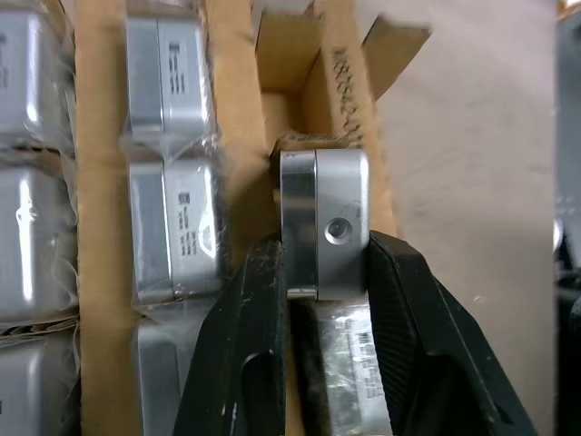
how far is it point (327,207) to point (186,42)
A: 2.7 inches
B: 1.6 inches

A

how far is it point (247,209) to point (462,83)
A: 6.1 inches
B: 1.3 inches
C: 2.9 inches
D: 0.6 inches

A

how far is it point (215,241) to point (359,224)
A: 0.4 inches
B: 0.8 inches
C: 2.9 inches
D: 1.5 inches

D

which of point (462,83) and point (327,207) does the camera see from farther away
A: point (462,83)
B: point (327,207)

A

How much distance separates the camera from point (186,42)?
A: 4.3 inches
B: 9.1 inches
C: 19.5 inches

A

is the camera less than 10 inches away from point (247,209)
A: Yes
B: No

A

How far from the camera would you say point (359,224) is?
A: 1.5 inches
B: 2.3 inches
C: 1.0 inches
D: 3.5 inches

D

